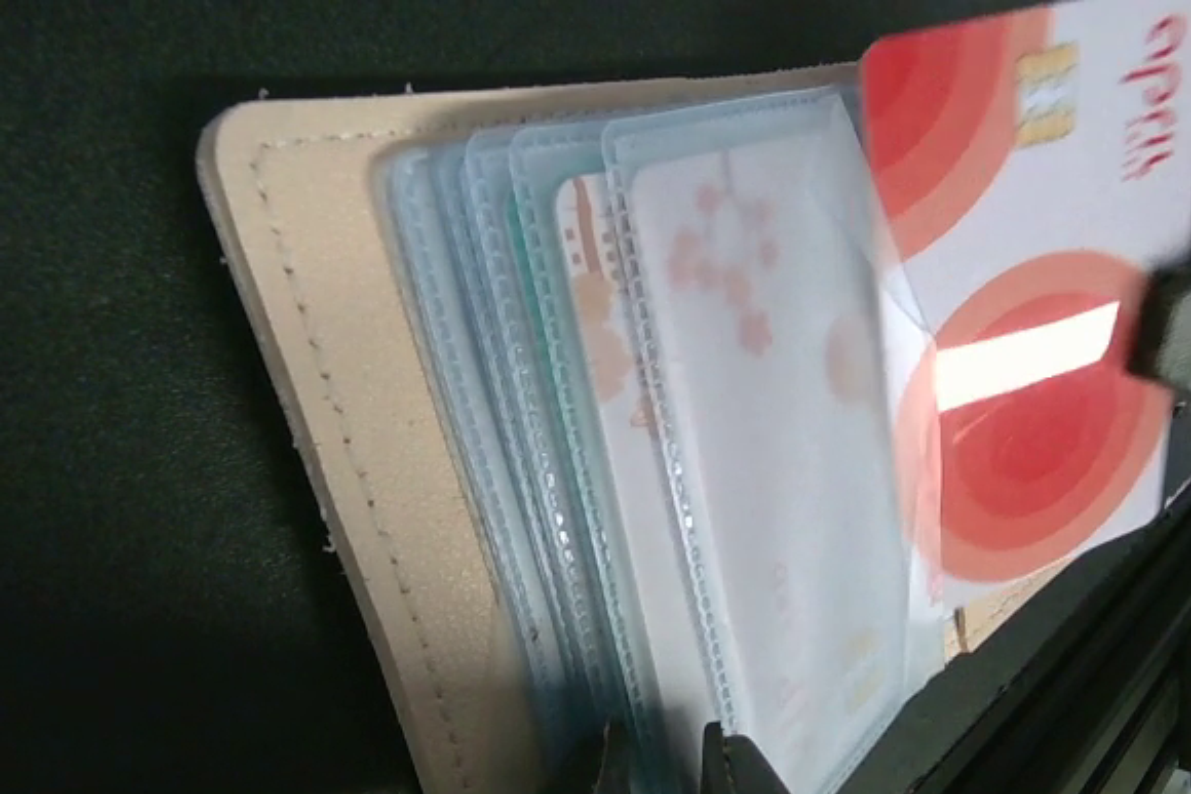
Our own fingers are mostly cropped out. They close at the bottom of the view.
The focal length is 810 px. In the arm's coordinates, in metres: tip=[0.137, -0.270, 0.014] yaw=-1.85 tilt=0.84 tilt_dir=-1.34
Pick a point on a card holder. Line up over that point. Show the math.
Card holder: at (327, 472)
Where the gripper would land: (663, 777)
Offset right in the picture ≈ -0.038 m
Offset up in the picture ≈ 0.037 m
Picture right, in the arm's axes = (cos(yaw), sin(yaw)) = (cos(-1.85), sin(-1.85)) = (-0.276, -0.961)
Picture up, in the arm's axes = (-sin(yaw), cos(yaw)) = (0.961, -0.276)
Move = offset right × picture right + offset up × picture up = -0.038 × (-0.276, -0.961) + 0.037 × (0.961, -0.276) = (0.046, 0.026) m
Target = tip + move = (0.137, -0.270) + (0.046, 0.026) = (0.183, -0.244) m
Distance to move = √(0.046² + 0.026²) = 0.053 m
Lined up before the move (within 0.02 m)? 0.053 ≥ 0.02, so no
